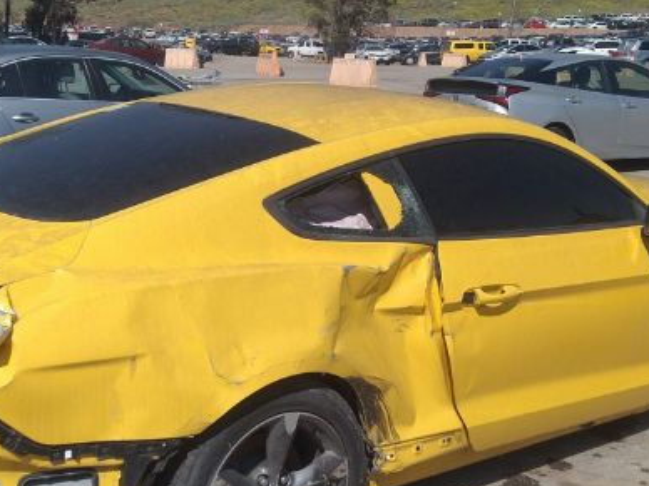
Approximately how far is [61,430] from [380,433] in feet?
3.75

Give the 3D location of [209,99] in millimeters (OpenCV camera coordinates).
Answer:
(-460, -575, 4385)

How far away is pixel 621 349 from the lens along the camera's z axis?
14.1ft

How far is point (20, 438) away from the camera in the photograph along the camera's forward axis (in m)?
2.77

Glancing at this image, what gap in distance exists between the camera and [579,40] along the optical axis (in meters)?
57.1

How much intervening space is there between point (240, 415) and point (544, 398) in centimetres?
139

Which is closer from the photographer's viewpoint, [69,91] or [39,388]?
[39,388]

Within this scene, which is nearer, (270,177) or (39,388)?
(39,388)

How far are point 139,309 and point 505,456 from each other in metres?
2.24

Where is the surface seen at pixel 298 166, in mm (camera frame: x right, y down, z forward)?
(-84, -246, 3509)

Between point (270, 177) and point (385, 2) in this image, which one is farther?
point (385, 2)

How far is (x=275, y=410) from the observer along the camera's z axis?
321 cm

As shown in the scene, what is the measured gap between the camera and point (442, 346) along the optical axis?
365 cm

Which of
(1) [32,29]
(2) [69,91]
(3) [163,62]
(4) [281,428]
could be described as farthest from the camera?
(1) [32,29]

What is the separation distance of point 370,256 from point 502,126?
3.29 feet

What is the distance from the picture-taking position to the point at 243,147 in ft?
11.9

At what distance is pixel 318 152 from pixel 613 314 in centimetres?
141

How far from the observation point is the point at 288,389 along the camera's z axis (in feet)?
10.6

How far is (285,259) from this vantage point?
129 inches

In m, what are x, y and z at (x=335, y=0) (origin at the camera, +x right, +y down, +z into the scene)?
(0.51, -11.64, 52.85)

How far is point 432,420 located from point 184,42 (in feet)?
187

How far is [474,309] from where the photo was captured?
373cm

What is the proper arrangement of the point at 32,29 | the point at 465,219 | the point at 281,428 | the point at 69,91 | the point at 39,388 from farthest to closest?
the point at 32,29, the point at 69,91, the point at 465,219, the point at 281,428, the point at 39,388
